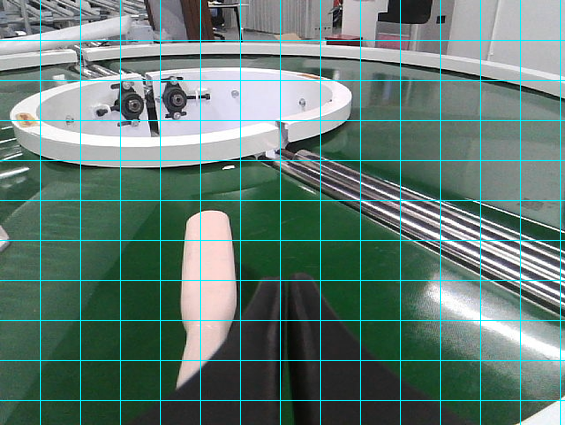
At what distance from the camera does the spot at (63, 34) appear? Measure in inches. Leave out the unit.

74.3

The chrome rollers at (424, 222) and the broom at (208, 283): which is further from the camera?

chrome rollers

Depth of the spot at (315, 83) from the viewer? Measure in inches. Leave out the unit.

39.8

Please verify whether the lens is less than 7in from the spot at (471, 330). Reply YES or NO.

NO.

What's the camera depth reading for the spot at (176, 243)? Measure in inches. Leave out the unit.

18.7

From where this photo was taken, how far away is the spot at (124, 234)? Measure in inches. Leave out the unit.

19.2

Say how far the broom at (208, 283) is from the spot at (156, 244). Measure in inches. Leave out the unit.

6.4

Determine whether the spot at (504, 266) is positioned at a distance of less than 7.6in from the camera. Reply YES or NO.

NO.

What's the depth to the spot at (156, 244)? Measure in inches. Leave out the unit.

18.6

